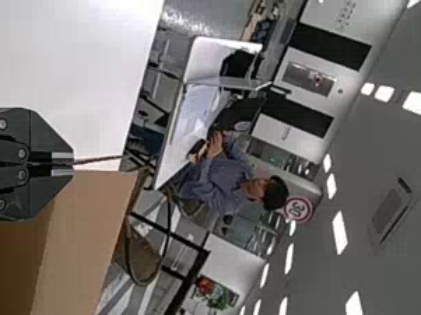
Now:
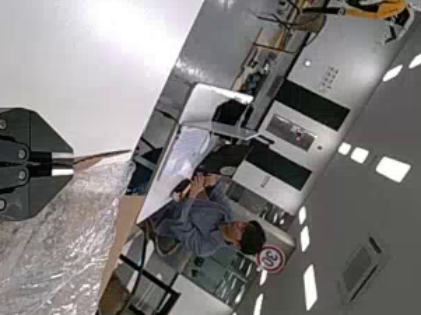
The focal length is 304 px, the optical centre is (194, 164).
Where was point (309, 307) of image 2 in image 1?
[340, 251]
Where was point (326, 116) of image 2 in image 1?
[345, 57]
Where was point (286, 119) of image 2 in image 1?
[302, 66]
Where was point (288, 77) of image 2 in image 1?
[301, 20]
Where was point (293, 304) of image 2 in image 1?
[323, 250]
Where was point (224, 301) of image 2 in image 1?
[256, 254]
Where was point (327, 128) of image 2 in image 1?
[348, 69]
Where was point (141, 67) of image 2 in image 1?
[123, 22]
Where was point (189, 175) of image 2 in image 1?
[204, 135]
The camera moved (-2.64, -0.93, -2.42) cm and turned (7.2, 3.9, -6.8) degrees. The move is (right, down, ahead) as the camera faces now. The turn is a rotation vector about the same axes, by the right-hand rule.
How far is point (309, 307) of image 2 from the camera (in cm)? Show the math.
Same point in image 1: (340, 251)
Lens distortion: small
With the camera's turn undone = (340, 251) rotated by (-7.2, -3.9, 6.8) degrees = (308, 307)
Disparity in x = 308 - 309 = -1 px, too small to triangulate
Depth: about 481.8 cm
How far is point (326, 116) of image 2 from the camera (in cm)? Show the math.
Same point in image 1: (345, 57)
Lens distortion: small
With the camera's turn undone = (345, 57) rotated by (-7.2, -3.9, 6.8) degrees = (324, 117)
Disparity in x = 324 - 326 = -2 px, too small to triangulate
Depth: about 989.4 cm
